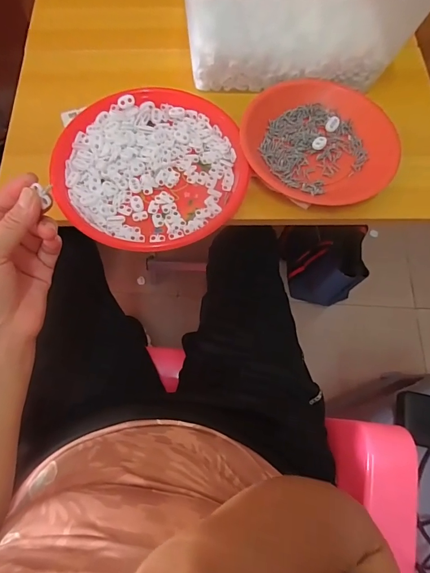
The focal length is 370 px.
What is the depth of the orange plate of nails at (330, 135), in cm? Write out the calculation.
Opposite edges: (241, 143), (400, 143)
Actual size ≈ 20.6 cm
Size in the image = 400 − 241 = 159 px
Distance = focal length × actual size / size in the image = 370 × 20.6 / 159 = 47.9 cm
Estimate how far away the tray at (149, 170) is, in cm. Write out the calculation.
Opposite edges: (49, 170), (250, 170)
Actual size ≈ 25.6 cm
Size in the image = 250 − 49 = 201 px
Distance = focal length × actual size / size in the image = 370 × 25.6 / 201 = 47.1 cm
